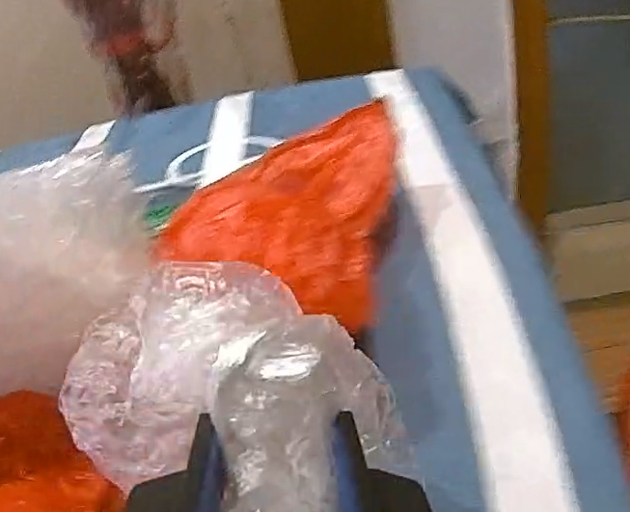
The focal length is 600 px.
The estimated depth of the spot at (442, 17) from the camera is 869 mm.
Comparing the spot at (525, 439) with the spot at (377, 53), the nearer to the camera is the spot at (525, 439).
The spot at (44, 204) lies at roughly 174 mm from the camera.
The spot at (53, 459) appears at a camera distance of 181 mm.
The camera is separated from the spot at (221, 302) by 131 mm.
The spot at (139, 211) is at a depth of 201 mm.
